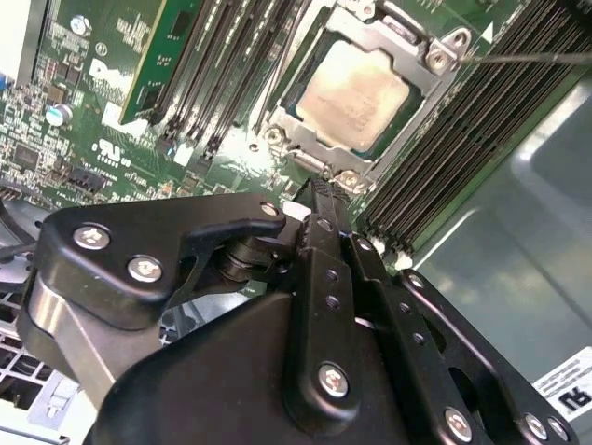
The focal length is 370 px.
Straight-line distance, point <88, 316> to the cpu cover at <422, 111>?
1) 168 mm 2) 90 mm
1
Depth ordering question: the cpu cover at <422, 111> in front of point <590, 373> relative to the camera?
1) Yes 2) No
2
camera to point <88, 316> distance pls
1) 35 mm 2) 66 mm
2
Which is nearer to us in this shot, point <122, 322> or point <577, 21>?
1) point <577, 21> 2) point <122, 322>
2
